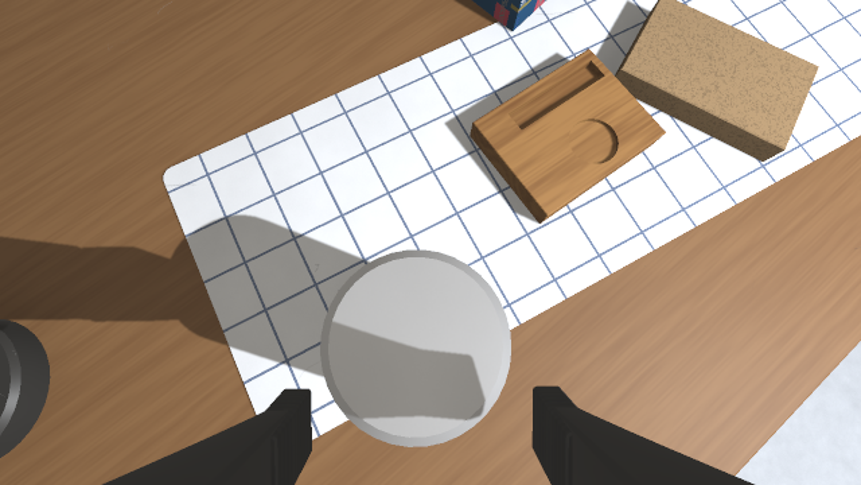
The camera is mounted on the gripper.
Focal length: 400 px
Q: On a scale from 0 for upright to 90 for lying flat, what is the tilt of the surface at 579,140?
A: 89°
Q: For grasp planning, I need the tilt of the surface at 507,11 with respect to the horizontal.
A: 90°
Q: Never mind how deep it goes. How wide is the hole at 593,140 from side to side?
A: 3.4 cm
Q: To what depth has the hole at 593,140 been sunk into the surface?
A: 0.3 cm
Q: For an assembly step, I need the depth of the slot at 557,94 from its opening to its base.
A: 0.6 cm
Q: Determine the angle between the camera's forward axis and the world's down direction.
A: 14°
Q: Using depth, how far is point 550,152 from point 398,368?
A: 18.7 cm
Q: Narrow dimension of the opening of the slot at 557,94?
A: 1.5 cm
